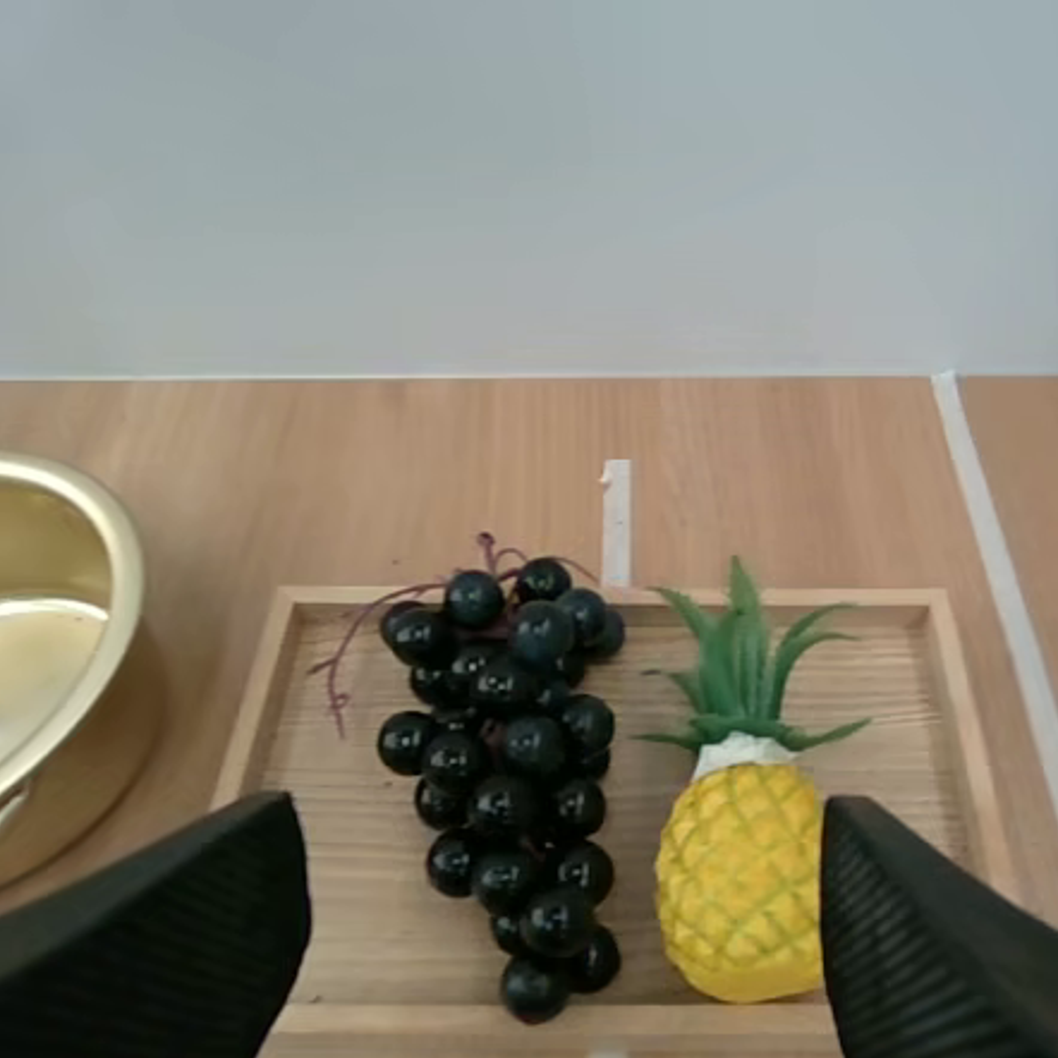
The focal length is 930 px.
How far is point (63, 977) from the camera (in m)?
0.072
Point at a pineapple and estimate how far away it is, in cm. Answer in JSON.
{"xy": [738, 862], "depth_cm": 25.5}
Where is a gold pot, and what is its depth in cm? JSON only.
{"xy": [25, 657], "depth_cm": 36.1}
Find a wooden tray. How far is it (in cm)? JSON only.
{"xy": [403, 968], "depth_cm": 29.1}
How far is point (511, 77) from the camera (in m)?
0.350
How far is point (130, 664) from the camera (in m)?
0.314
